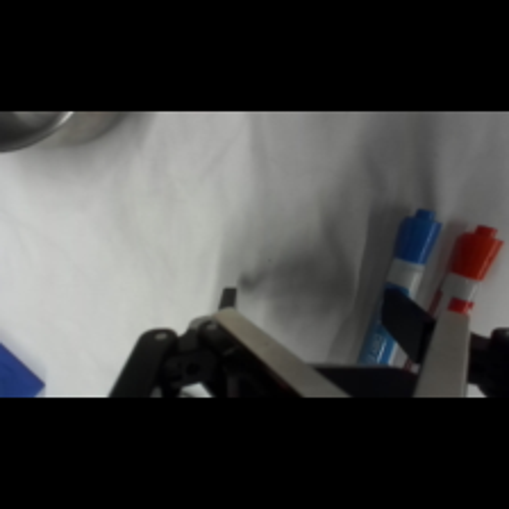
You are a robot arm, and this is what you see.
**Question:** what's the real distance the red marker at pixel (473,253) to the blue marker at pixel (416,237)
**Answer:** 3.1 centimeters

